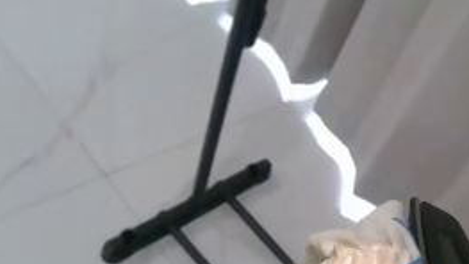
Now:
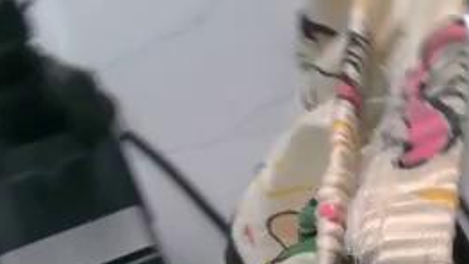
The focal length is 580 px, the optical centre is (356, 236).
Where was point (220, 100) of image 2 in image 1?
out of view
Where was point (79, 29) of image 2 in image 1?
out of view
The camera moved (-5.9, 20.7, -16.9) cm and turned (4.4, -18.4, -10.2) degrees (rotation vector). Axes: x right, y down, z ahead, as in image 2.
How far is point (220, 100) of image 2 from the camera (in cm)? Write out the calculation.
Match in image 1: out of view, so can't triangulate
Estimated depth ~ 138.5 cm
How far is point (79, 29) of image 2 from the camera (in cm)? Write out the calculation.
Match in image 1: out of view, so can't triangulate
Estimated depth ~ 140.3 cm
